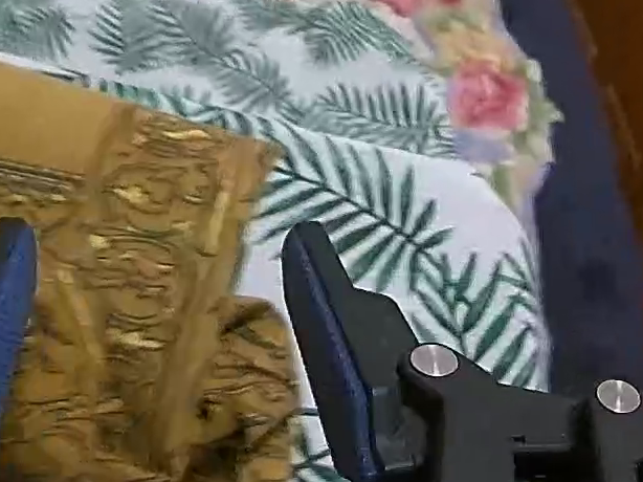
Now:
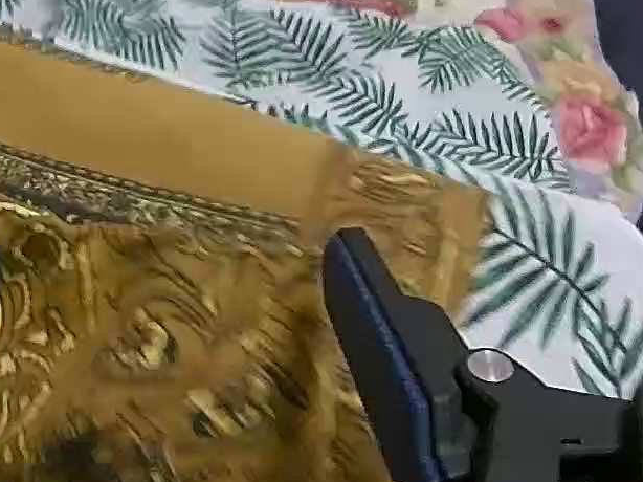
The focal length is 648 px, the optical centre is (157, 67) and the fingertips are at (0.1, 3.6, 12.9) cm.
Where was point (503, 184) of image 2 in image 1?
[335, 145]
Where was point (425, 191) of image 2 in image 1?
[205, 144]
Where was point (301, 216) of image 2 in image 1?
[83, 171]
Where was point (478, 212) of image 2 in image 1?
[259, 164]
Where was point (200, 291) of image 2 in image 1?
out of view
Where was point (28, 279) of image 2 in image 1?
out of view
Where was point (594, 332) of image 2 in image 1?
[433, 286]
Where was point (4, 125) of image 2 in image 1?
out of view
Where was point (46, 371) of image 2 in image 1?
out of view
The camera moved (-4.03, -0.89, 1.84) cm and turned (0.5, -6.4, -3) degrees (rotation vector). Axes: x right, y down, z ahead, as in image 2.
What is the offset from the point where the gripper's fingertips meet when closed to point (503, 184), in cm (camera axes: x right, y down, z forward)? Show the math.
Same point in image 1: (335, 145)
Lens distortion: too large to triangulate
Depth by eye ≈ 23.9 cm
Right of the camera ≈ 14.4 cm
Down from the camera ≈ 4.9 cm
Offset = (right, down, depth) − fingertips = (14.4, 4.9, 23.9) − (0.1, 3.6, 12.9) = (14.3, 1.3, 11.0) cm
Is that point where the fingertips would close? no
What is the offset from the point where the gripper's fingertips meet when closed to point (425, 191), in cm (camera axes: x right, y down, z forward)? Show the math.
Same point in image 1: (205, 144)
Lens distortion: too large to triangulate
Depth by eye ≈ 16.9 cm
Right of the camera ≈ 7.6 cm
Down from the camera ≈ 3.5 cm
Offset = (right, down, depth) − fingertips = (7.6, 3.5, 16.9) − (0.1, 3.6, 12.9) = (7.5, -0.1, 4.0) cm
Is that point where the fingertips would close? no
